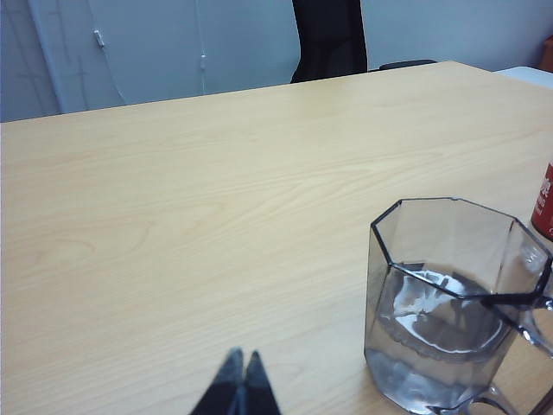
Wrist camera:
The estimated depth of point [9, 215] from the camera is 15.5 inches.
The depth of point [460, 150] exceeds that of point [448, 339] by 13.2 inches.
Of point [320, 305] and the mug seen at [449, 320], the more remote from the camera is point [320, 305].
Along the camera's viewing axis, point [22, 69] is 61.0 inches out.
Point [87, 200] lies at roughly 16.5 inches from the camera.
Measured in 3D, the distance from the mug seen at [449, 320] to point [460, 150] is 15.7 inches.
